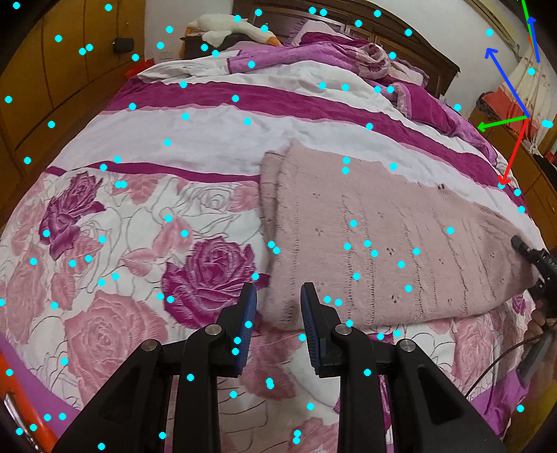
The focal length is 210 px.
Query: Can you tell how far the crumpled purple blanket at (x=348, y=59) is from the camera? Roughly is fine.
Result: Estimated at 50 cm.
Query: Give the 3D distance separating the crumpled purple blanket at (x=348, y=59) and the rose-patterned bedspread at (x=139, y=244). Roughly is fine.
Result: Around 75 cm, point to point.
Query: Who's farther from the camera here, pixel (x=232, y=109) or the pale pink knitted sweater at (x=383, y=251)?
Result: pixel (x=232, y=109)
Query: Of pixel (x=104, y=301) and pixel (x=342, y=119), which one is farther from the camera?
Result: Probably pixel (x=342, y=119).
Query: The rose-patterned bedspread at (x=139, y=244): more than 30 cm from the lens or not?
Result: Nope.
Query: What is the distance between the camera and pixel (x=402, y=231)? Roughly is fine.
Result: About 22 cm from the camera.
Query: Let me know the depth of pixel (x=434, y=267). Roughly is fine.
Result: The camera is 19 cm from pixel (x=434, y=267).
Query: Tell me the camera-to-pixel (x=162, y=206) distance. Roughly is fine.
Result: The camera is 20 cm from pixel (x=162, y=206).
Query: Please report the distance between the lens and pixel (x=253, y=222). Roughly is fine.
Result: Roughly 20 cm from the viewpoint.
